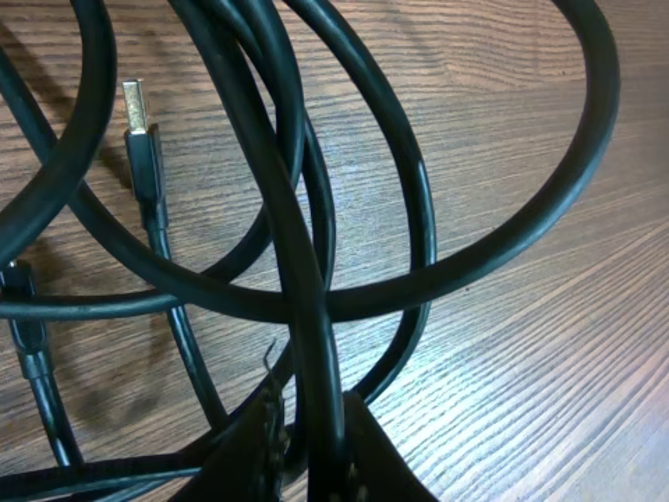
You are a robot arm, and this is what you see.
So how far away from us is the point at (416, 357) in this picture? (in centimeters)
20.7
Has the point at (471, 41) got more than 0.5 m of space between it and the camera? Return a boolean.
false
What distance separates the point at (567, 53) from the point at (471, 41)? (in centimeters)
8.7
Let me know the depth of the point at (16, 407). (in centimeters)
11.4
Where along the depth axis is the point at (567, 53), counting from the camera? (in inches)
10.2
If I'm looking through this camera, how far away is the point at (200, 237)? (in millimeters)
141
